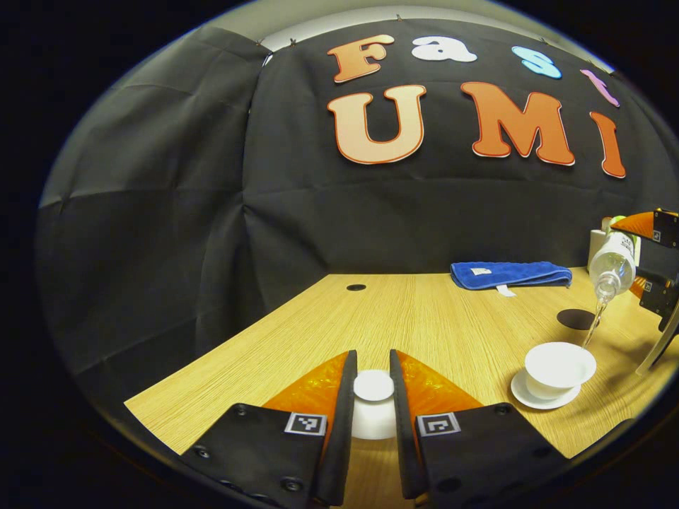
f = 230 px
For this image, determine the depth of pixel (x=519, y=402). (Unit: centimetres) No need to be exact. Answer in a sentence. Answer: Pixel (x=519, y=402) sits 13 cm from the camera.
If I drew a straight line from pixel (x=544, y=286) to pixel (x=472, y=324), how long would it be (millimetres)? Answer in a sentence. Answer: The estimated distance from pixel (x=472, y=324) to pixel (x=544, y=286) is 320 mm.
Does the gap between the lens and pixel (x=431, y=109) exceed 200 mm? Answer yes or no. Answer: Yes
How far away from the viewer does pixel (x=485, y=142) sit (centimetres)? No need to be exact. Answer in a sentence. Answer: Along the camera's viewing axis, pixel (x=485, y=142) is 48 cm out.
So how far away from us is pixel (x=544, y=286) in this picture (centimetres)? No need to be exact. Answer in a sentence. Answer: The distance from the camera to pixel (x=544, y=286) is 42 cm.
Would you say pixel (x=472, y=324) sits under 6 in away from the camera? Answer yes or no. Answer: No
